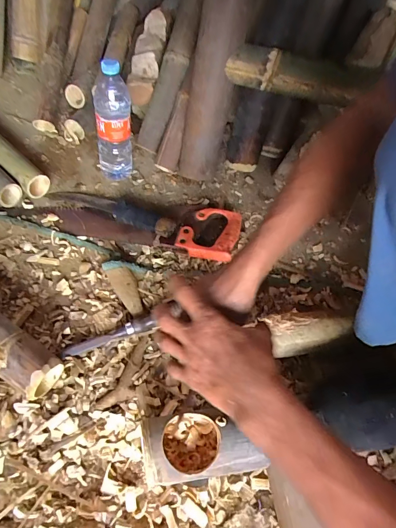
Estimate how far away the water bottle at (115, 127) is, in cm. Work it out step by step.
Endpoints: (111, 58), (114, 181)
Real size ≈ 24.6 cm
Size in the image = √((114 - 111)² + (181 - 58)²) = 123 px
Focal length ≈ 350 px
Distance from the camera = focal length × real size / size in the image = 350 × 24.6 / 123 = 70.0 cm
